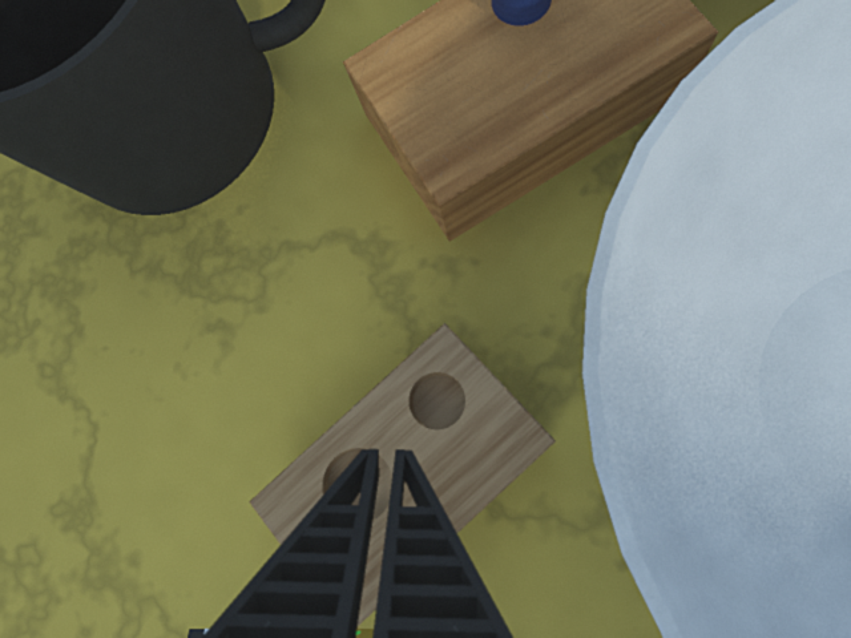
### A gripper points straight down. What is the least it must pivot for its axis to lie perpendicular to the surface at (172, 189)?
About 86°

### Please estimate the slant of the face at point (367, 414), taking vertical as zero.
About 90°

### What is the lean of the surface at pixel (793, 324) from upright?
About 90°

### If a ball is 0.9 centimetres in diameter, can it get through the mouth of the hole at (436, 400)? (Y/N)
Y

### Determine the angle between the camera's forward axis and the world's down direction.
About 15°

